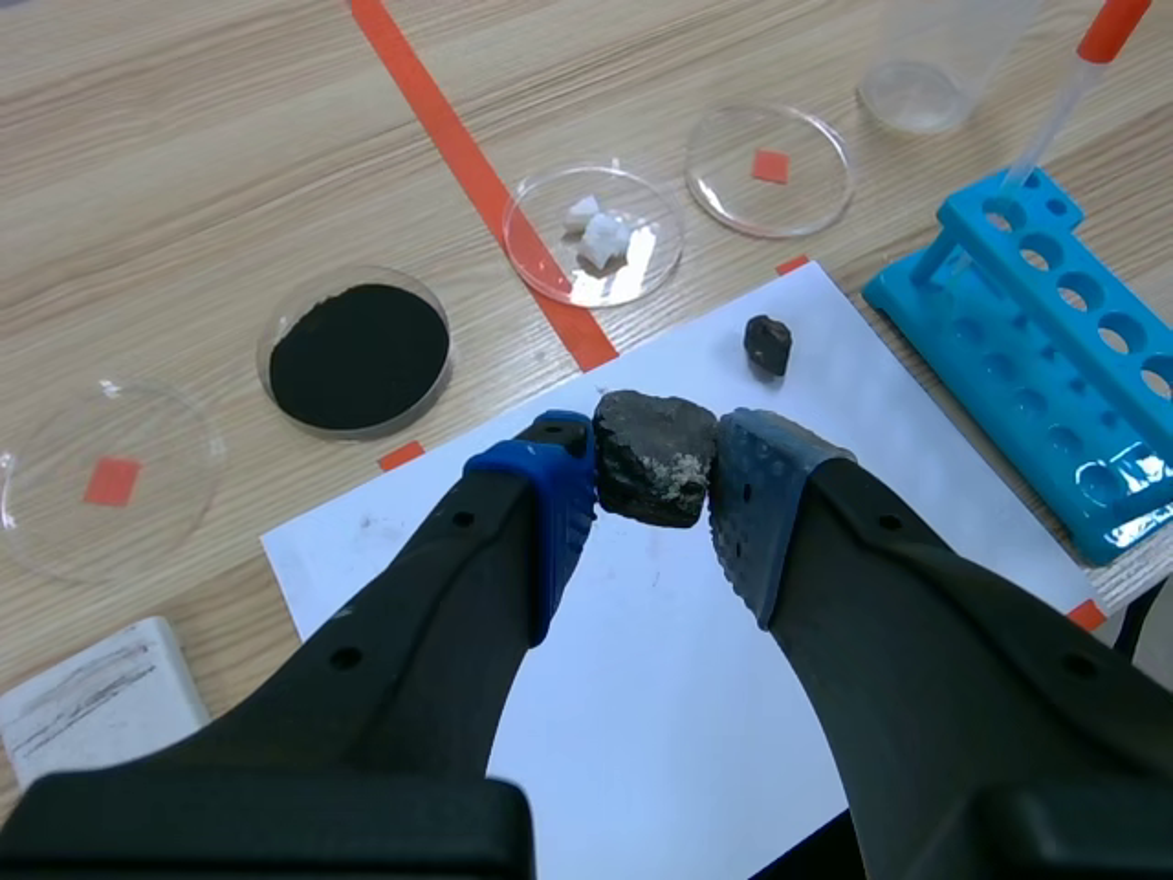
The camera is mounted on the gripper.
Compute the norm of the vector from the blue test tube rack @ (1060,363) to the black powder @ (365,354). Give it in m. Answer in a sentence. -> The blue test tube rack @ (1060,363) and the black powder @ (365,354) sit about 0.321 m from each other.
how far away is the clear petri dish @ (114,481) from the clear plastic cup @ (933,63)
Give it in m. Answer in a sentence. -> Between the clear plastic cup @ (933,63) and the clear petri dish @ (114,481), the distance is 0.456 m.
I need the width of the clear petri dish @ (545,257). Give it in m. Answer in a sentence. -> To grasp the clear petri dish @ (545,257), the gripper must open about 0.093 m.
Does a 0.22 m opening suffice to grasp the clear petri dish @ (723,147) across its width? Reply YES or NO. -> YES
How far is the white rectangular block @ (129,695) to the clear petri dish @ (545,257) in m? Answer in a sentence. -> The estimated distance from the clear petri dish @ (545,257) to the white rectangular block @ (129,695) is 0.263 m.
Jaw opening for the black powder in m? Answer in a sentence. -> The breadth of the black powder is about 0.085 m.
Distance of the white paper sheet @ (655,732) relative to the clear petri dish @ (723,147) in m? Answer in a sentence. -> The 3D distance between the clear petri dish @ (723,147) and the white paper sheet @ (655,732) comes to 0.310 m.
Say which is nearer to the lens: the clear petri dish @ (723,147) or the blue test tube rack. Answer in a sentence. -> Measured from the camera, the closer of the clear petri dish @ (723,147) and the blue test tube rack is the blue test tube rack.
